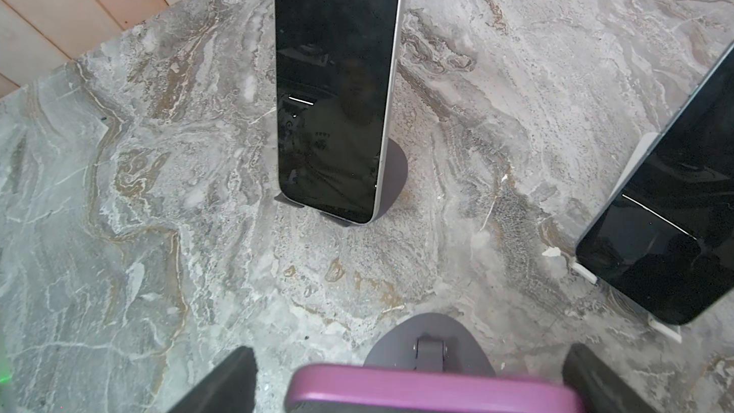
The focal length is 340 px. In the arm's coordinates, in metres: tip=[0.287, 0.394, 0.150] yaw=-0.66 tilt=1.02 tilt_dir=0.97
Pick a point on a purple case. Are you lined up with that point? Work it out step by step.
Purple case: at (436, 393)
Spot straight below the gripper: (404, 363)
Offset right in the image ≈ 0.009 m
Offset up in the image ≈ -0.007 m
Image right, in the arm's axes = (cos(yaw), sin(yaw)) = (cos(-0.66), sin(-0.66)) = (0.790, -0.613)
Image up, in the arm's axes = (-sin(yaw), cos(yaw)) = (0.613, 0.790)
Move = offset right * image right + offset up * image up = 0.009 * (0.790, -0.613) + (-0.007) * (0.613, 0.790) = (0.003, -0.011) m
New position = tip + move = (0.287, 0.394) + (0.003, -0.011) = (0.290, 0.383) m
Length of the move = sqrt(0.003^2 + (-0.011)^2) = 0.011 m
Lined up (within 0.02 m)? 0.011 < 0.02, so yes
